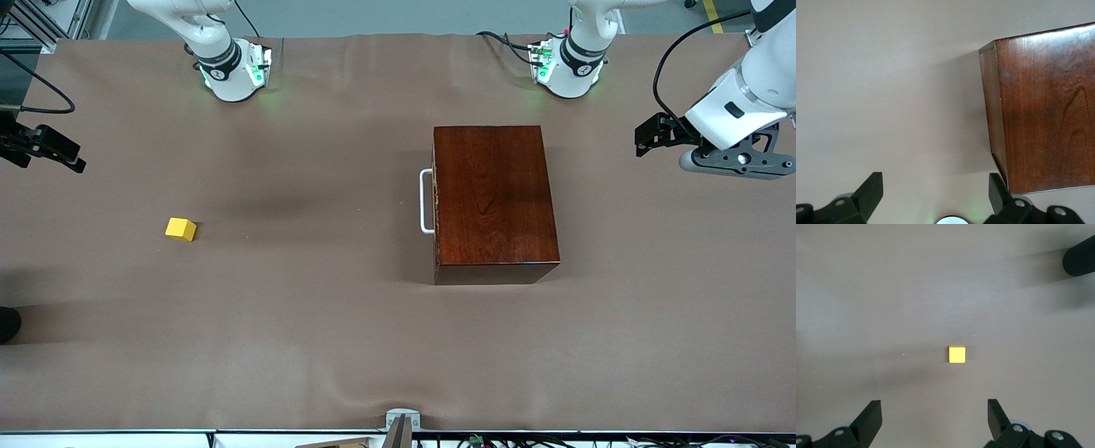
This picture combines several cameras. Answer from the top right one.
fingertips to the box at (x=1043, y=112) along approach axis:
21cm
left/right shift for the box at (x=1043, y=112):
right 21cm
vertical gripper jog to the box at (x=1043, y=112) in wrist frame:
up 5cm
